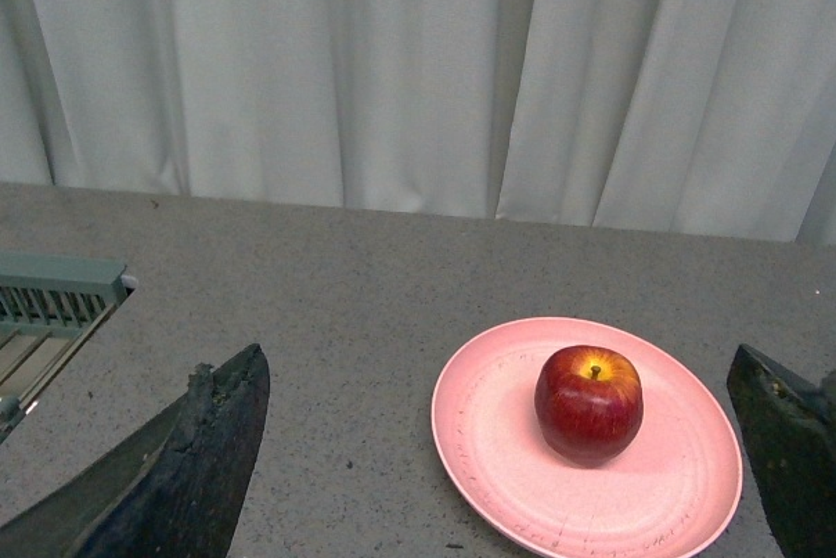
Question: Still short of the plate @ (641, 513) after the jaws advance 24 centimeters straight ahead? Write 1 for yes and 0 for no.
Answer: 0

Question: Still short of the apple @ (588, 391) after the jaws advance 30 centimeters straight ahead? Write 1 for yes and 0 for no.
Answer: 0

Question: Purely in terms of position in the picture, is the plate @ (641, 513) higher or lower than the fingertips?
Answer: In the picture, the plate @ (641, 513) appears lower than the fingertips.

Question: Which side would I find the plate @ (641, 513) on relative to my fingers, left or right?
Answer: I'm going with right.

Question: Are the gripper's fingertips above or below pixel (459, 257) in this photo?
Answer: The gripper's fingertips appear below pixel (459, 257) in the photo.

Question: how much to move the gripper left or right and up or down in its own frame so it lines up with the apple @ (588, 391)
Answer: Go 9.0 centimeters right and 19.7 centimeters down.

